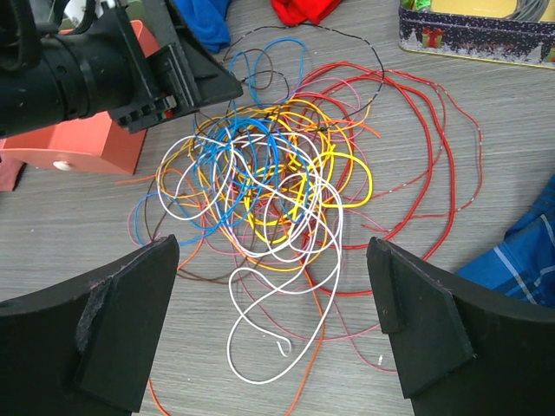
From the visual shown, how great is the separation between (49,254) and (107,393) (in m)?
0.449

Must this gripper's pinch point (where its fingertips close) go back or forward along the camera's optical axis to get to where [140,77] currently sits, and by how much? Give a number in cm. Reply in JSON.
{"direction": "forward", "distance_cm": 10.9}

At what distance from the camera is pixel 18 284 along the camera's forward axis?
45.7 cm

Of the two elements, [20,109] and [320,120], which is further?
[320,120]

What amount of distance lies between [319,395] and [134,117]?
294 mm

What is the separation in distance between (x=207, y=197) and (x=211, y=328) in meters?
0.145

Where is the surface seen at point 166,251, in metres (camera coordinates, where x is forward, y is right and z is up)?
(0.136, -0.045, -0.018)

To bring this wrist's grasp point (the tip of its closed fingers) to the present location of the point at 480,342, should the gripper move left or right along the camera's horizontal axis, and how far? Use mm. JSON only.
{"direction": "right", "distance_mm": 45}

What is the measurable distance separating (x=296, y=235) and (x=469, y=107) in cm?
21.3

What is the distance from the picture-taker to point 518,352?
0.059 metres

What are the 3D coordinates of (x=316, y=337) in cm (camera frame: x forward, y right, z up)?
(31.8, 3.6, -12.2)

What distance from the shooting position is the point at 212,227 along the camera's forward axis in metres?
0.382

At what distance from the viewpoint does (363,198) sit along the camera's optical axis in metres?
0.340

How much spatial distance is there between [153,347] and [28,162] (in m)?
0.486

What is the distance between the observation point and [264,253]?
0.340 meters

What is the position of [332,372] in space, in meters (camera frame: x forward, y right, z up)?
(0.305, 0.049, -0.149)

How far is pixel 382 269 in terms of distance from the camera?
0.137m

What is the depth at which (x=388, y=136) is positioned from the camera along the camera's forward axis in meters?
0.351

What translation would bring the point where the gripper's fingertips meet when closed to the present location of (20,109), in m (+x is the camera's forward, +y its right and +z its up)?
(0.057, -0.156, 0.078)

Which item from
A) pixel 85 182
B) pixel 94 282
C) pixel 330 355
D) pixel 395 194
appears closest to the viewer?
pixel 94 282

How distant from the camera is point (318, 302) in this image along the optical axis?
0.324m

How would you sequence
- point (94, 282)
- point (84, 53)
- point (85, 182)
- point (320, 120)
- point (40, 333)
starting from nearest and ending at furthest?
point (40, 333)
point (94, 282)
point (84, 53)
point (320, 120)
point (85, 182)

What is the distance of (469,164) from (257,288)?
0.239m

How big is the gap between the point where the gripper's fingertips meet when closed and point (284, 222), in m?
0.201

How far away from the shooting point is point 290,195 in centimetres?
36.1

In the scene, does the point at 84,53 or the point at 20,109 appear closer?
the point at 20,109

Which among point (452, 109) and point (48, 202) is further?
point (48, 202)
